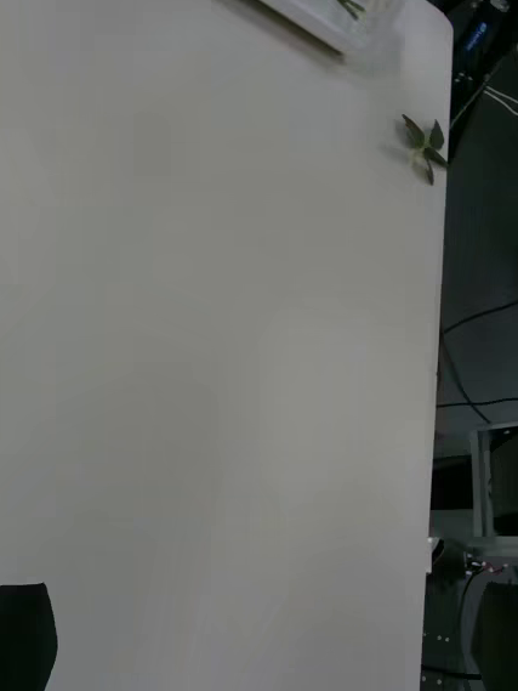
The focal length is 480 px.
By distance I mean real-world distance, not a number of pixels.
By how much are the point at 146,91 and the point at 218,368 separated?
333 millimetres

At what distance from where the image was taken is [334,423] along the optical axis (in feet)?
1.423

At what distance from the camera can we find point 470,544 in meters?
0.649

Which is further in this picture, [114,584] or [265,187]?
[265,187]

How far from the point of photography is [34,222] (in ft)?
1.326

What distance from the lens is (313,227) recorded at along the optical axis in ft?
1.770

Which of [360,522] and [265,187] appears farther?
[265,187]

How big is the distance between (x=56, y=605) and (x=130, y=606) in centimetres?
4.6

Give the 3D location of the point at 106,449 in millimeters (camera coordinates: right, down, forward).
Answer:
(-111, 76, 345)

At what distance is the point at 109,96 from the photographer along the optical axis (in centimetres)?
50.5

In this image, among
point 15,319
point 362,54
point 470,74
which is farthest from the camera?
point 470,74

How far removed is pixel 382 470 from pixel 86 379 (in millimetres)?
269

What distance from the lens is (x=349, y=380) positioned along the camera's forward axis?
18.22 inches

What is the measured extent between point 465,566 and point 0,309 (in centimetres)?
110.7

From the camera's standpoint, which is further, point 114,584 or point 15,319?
point 15,319

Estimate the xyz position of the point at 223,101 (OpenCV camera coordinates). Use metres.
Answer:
(-0.042, -0.292, 0.576)

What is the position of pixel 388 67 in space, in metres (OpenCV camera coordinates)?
(0.213, -0.457, 0.787)

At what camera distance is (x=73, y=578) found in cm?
30.1

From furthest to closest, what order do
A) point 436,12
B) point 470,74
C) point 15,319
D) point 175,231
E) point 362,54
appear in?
1. point 470,74
2. point 436,12
3. point 362,54
4. point 175,231
5. point 15,319

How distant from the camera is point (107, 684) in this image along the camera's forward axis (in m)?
0.283

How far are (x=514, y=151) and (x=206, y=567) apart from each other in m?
2.881

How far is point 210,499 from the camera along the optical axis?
35.8cm

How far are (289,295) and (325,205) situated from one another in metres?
0.151
